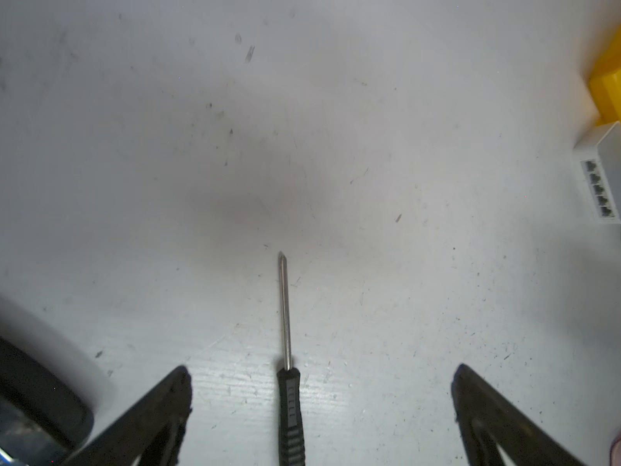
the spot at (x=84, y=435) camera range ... 5.4 inches.
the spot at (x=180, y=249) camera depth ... 6.4 inches.
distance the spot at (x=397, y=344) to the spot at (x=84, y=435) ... 8.0 inches.
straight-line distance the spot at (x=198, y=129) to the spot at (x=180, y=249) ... 2.8 inches.
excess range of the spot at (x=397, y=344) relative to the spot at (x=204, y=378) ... 1.9 inches.
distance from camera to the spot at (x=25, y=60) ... 5.4 inches.
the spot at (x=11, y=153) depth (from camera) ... 5.4 inches.
